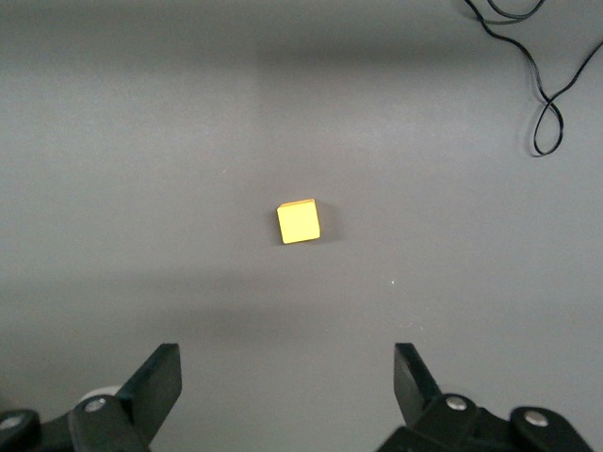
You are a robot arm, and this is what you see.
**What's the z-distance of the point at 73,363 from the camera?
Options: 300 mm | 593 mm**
593 mm

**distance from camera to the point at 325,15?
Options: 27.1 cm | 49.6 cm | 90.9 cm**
49.6 cm

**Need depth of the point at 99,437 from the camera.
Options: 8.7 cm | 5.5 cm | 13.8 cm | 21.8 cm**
8.7 cm

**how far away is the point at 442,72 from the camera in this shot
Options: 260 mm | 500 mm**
500 mm

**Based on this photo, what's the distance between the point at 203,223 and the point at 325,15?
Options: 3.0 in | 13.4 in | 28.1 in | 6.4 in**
13.4 in

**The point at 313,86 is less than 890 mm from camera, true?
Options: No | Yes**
Yes

